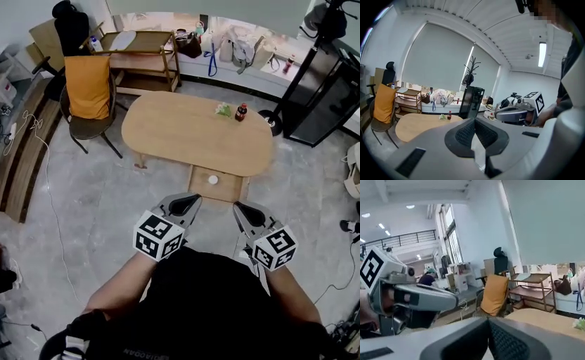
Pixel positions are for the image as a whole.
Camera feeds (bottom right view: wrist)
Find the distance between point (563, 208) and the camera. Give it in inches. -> 37.6 in, roughly.
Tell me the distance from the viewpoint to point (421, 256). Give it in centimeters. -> Roughly 607.7 cm from the viewpoint.
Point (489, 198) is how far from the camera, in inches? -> I'd say 75.0 in.
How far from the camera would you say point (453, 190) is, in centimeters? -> Estimated at 244.2 cm.
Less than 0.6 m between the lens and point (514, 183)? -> Nope.
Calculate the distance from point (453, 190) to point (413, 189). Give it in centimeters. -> They're about 101.3 cm apart.
